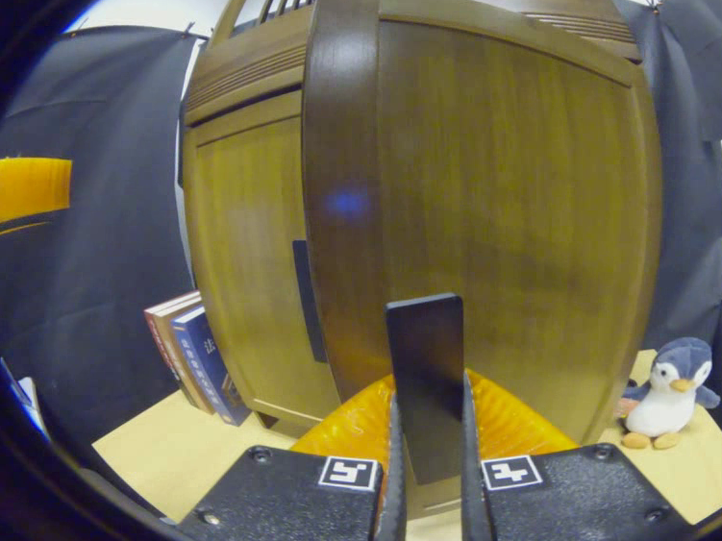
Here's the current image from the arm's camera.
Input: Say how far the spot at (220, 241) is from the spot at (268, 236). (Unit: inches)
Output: ~3.4 in
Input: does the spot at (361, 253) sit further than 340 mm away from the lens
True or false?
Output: false
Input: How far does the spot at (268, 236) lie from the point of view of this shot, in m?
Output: ~0.345 m
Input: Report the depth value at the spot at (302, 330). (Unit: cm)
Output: ~38.1 cm
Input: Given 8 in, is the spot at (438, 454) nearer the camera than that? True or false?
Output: true
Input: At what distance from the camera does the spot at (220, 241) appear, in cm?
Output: ~37.8 cm
